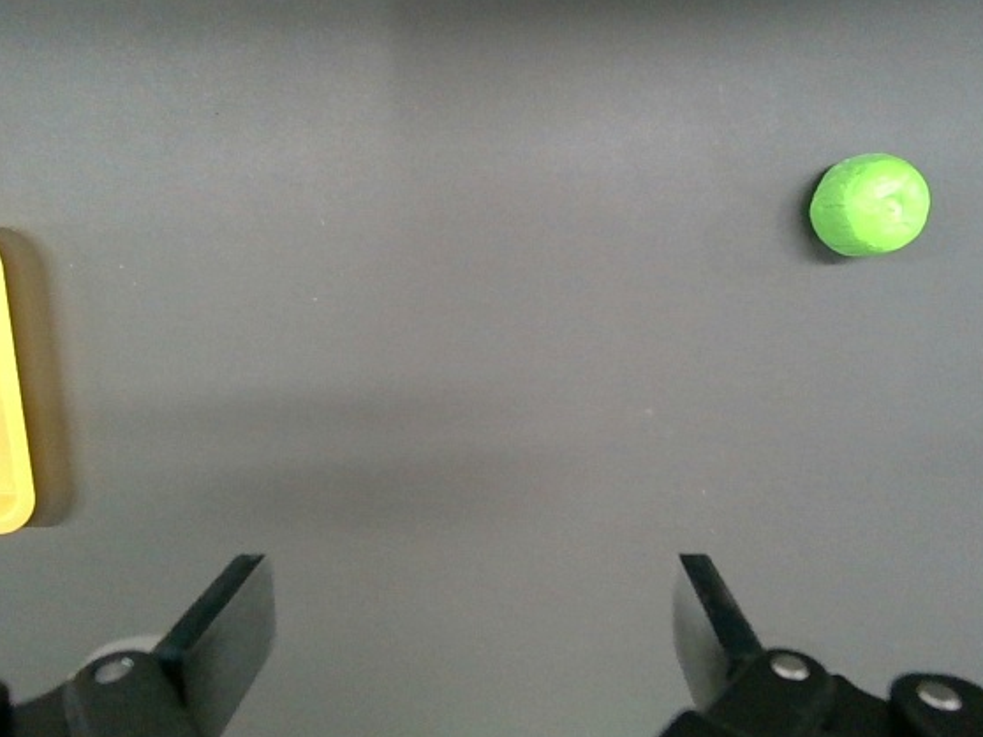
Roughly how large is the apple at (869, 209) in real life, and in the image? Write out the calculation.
Real span ≈ 7.2 cm
Opposite edges: (869, 154), (869, 256)
Apparent span = 256 - 154 = 102 px
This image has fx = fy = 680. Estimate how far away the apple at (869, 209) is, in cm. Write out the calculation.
Distance from the camera = focal length × real span / apparent span = 680 × 7.2 / 102 = 48.0 cm
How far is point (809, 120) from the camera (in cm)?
52.1
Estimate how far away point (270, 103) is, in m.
0.530
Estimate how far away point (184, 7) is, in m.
0.519
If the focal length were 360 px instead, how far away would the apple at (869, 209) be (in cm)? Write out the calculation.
Distance from the camera = focal length × real span / apparent span = 360 × 7.2 / 102 = 25.4 cm
